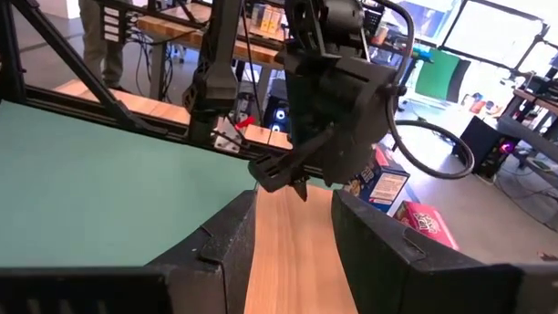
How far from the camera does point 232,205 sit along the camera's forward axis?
0.090m

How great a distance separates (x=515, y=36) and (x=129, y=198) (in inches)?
171.82

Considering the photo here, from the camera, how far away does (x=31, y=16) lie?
485mm

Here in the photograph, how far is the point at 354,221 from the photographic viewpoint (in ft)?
0.286

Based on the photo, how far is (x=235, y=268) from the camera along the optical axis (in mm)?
68

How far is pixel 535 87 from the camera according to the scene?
2993 millimetres

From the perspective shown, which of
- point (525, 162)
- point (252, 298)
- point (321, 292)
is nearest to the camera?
point (252, 298)

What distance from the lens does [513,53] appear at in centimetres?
341.7

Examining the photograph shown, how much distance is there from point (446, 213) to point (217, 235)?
2538 millimetres

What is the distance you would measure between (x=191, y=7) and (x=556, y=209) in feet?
11.337

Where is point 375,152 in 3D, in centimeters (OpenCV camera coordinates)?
(13.5, -0.6, 41.6)

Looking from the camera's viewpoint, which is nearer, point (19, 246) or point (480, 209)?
point (19, 246)

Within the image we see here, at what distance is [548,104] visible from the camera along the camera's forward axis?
107.28 inches

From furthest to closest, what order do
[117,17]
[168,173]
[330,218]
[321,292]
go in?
[117,17] → [168,173] → [330,218] → [321,292]

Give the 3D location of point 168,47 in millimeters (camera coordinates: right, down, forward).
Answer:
(-579, -575, 1526)

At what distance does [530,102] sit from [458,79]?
842 mm

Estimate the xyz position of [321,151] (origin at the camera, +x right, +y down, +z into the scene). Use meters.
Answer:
(0.050, -0.006, 0.354)

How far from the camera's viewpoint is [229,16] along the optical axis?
46.9 centimetres

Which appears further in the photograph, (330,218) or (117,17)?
(117,17)

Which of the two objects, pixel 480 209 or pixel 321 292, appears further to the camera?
pixel 480 209

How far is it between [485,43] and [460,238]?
8.815 feet

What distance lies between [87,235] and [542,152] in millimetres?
3537

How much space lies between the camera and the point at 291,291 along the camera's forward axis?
339 mm
